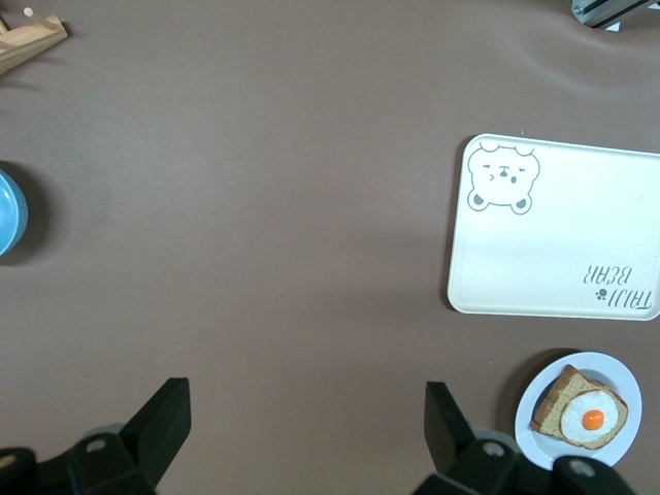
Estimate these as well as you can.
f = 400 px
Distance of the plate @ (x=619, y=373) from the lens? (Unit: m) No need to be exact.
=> 0.63
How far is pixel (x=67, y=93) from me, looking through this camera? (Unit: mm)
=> 507
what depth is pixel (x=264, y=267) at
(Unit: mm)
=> 567
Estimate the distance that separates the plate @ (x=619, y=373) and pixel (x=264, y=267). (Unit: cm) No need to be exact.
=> 58
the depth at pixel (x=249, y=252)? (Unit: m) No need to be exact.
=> 0.56
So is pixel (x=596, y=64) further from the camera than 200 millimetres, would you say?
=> Yes.
